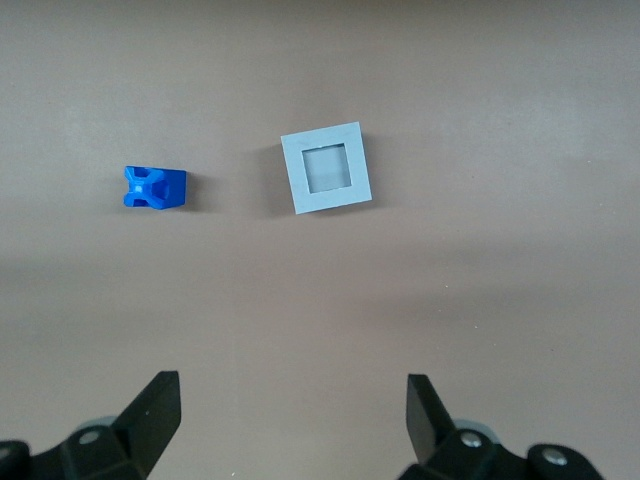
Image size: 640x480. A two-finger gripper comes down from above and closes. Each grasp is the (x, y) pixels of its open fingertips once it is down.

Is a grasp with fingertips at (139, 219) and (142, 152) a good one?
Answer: Yes

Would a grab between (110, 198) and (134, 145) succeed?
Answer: No

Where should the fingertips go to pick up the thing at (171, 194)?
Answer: [[146, 217], [150, 155]]

